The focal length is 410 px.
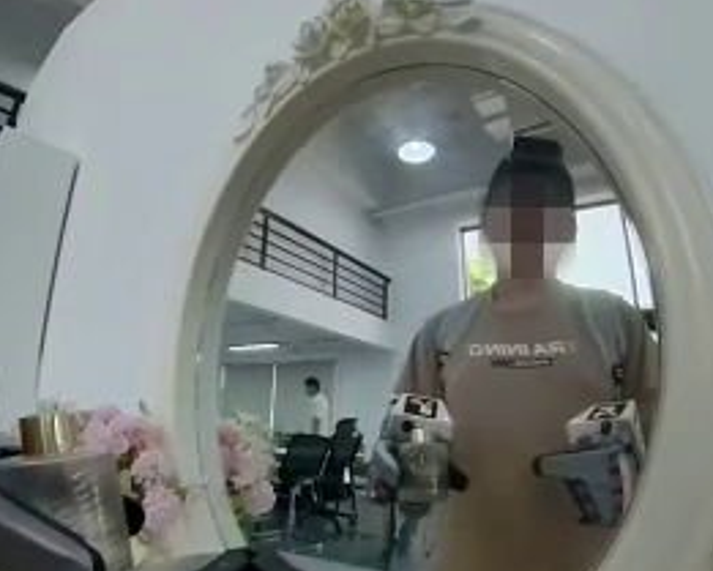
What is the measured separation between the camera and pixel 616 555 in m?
0.199

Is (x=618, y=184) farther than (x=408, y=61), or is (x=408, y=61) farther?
(x=408, y=61)

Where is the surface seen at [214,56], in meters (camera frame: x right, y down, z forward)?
(-0.227, -0.410, 0.666)

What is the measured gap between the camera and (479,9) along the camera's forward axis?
0.346 metres

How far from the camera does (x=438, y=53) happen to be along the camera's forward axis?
37.3 centimetres

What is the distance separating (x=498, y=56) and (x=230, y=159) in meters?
0.312

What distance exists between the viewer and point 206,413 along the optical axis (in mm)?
457

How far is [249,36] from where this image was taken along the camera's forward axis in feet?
1.971

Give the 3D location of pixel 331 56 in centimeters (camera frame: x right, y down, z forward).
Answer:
(-1.8, -24.3, 42.6)

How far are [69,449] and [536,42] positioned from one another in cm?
41.8

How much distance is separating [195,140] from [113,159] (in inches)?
15.53

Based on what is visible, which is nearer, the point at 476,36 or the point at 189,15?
the point at 476,36

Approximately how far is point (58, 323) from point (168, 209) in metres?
0.531

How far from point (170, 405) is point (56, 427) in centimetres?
29.6

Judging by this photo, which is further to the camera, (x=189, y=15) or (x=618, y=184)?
(x=189, y=15)

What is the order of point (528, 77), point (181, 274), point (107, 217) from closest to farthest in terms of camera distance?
point (528, 77)
point (181, 274)
point (107, 217)

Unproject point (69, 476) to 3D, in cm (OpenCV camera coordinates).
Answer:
(-12.7, 8.4, 14.2)

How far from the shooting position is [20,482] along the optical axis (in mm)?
132

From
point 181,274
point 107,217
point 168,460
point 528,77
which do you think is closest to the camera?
point 528,77

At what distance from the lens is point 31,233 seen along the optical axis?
928mm

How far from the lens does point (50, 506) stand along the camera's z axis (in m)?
0.134

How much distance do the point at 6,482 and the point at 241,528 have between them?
334 mm

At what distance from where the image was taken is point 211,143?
1.937ft
